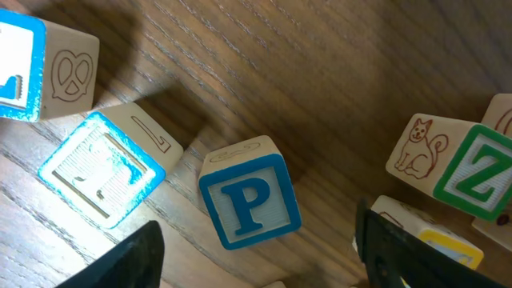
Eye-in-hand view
[request] Which way must the cube @ column 114, row 159 move to be centred horizontally in the photo, right or left?
[reply] right
[request] To get to the cube @ column 114, row 159, must the block @ column 246, row 187 move right or left in the picture?
[reply] left
